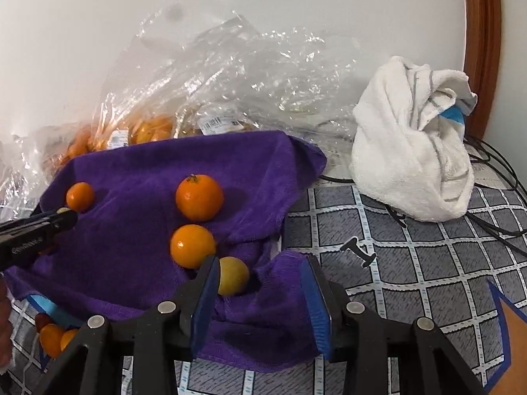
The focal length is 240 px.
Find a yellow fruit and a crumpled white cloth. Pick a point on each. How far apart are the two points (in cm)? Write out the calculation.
Yellow fruit: pixel (235, 274), depth ≈ 14.7 cm
Crumpled white cloth: pixel (412, 152), depth ≈ 15.9 cm
Offset across the image ≈ 15.8 cm
Depth offset = 15.9 − 14.7 = 1.2 cm
Distance = √(offset across the image² + depth offset²) = √(15.8² + 1.2²) = 15.8 cm
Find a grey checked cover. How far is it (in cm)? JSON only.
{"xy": [412, 246], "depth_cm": 16.9}
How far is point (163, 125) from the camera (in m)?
0.34
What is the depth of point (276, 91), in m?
0.31
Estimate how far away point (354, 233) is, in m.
0.18
